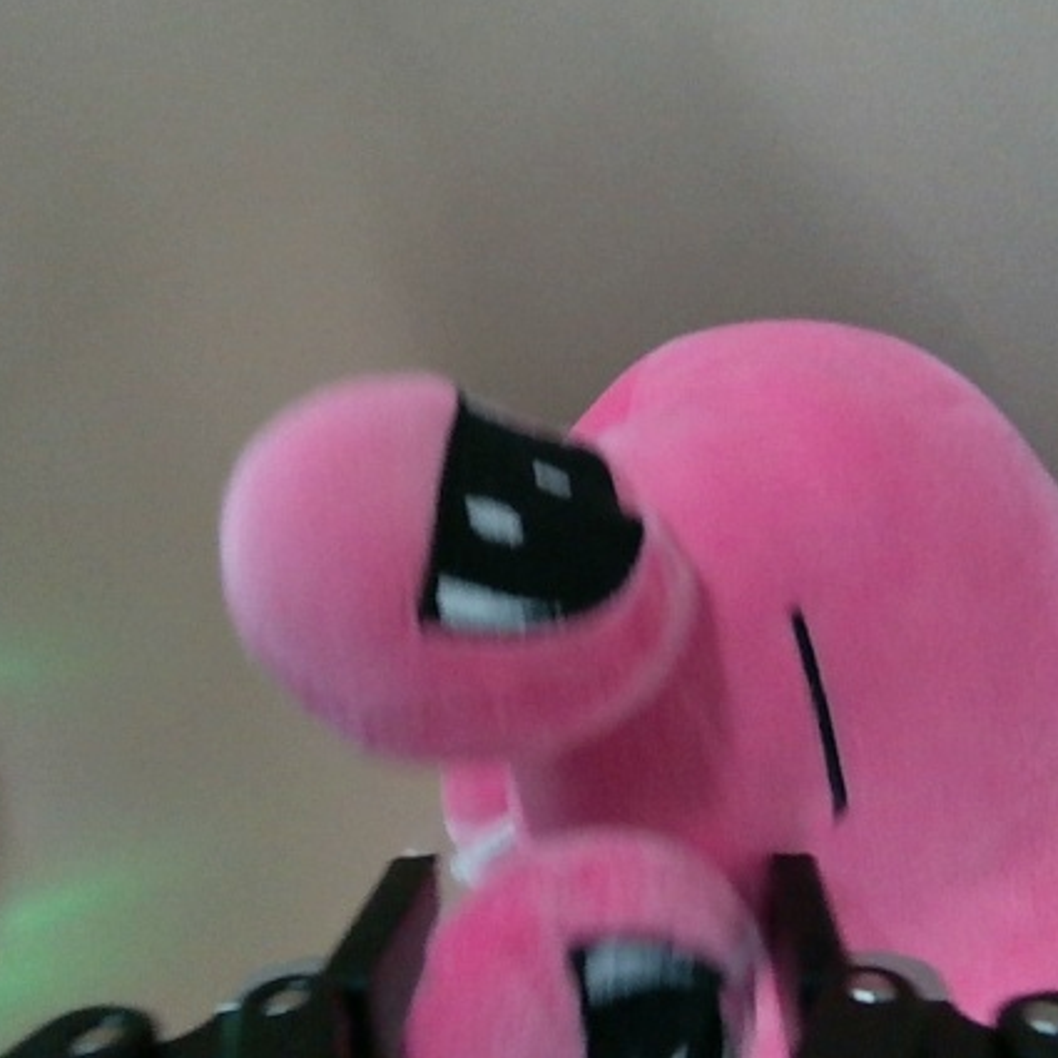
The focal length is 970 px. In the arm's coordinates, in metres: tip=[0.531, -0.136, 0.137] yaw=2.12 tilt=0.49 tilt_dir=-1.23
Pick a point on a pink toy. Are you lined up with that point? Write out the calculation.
Pink toy: at (795, 606)
Where the gripper would land: (602, 897)
Error right in the image: about 0.023 m
Error up in the image: about 0.047 m
Image right, in the arm's axes = (cos(yaw), sin(yaw)) = (cos(2.12), sin(2.12)) = (-0.522, 0.853)
Image up, in the arm's axes = (-sin(yaw), cos(yaw)) = (-0.853, -0.522)
Move = error right * image right + error up * image up = 0.023 * (-0.522, 0.853) + 0.047 * (-0.853, -0.522) = (-0.052, -0.005) m
New position = tip + move = (0.531, -0.136) + (-0.052, -0.005) = (0.479, -0.141) m
Distance to move = sqrt((-0.052)^2 + (-0.005)^2) = 0.052 m
Lined up (within 0.02 m)? 0.052 >= 0.02, so no
